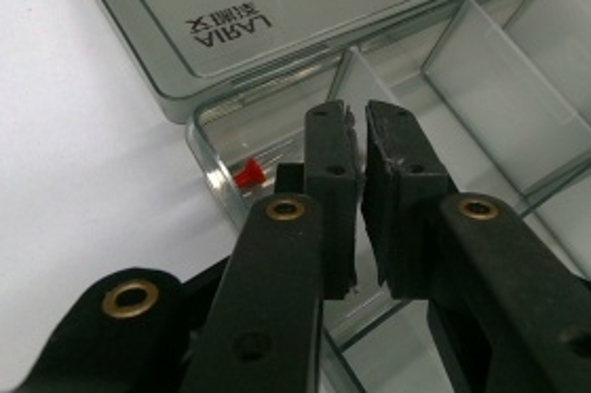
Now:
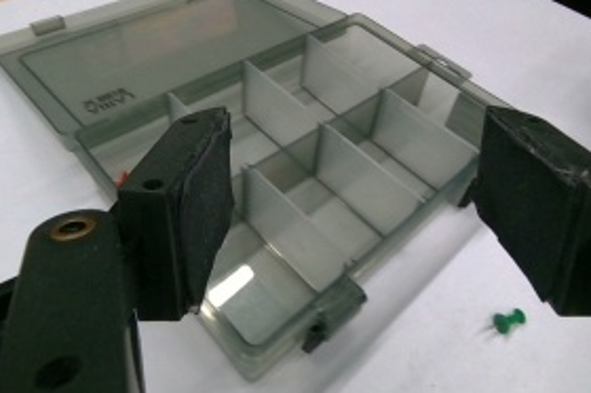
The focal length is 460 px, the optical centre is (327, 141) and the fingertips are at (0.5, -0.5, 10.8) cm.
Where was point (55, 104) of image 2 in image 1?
[145, 18]
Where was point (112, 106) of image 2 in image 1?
[237, 38]
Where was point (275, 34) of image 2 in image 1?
out of view
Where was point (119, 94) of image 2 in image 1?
[245, 14]
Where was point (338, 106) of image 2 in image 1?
[575, 90]
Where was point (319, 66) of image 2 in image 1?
[555, 13]
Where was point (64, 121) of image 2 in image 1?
[161, 59]
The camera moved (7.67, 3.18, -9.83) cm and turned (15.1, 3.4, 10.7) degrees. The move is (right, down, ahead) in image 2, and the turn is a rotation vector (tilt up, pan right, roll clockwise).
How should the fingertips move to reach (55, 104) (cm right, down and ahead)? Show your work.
In image 1: (145, 18)
Lens distortion: small
Corrected for the turn = (145, 18) rotated by (-15.1, -3.4, -10.7) degrees = (109, 178)
Shift in y = 178 - 104 = 74 px
Pixels from centre = 178 - 141 = 37 px
Depth = (focal length * move down - pixels from centre * move ahead) / shift = (460 * 3.18 - 37 * (-9.83)) / 74 = (1462.8 - (-363.71)) / 74 = 1826.51 / 74 = 24.7 cm
Right of the camera: about -14.8 cm
Down from the camera: about -2.0 cm
From the fingertips = (right, down, depth) - fingertips = (-14.8, -2.0, 24.7) - (0.5, -0.5, 10.8) = (-15.3, -1.5, 13.9) cm
Between the fingers? no
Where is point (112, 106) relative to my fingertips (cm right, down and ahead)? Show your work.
In image 1: (237, 38)
Lens distortion: small
Corrected for the turn = (237, 38) rotated by (-15.1, -3.4, -10.7) degrees = (204, 181)
Shift in x = 204 - 112 = 92 px
Pixels from centre = 204 - 327 = -123 px
Depth = (focal length * move right - pixels from centre * move ahead) / shift = (460 * 7.67 - (-123) * (-9.83)) / 92 = (3528.2 - 1209.09) / 92 = 2319.11 / 92 = 25.2 cm
Right of the camera = (x - centre x) * depth / focal length = (112 - 327) * 25.2 / 460 = -11.8 cm
Down from the camera = (y - centre y) * depth / focal length = (106 - 141) * 25.2 / 460 = -1.9 cm
From the fingertips = (right, down, depth) - fingertips = (-11.8, -1.9, 25.2) - (0.5, -0.5, 10.8) = (-12.3, -1.4, 14.4) cm
Between the fingers? no
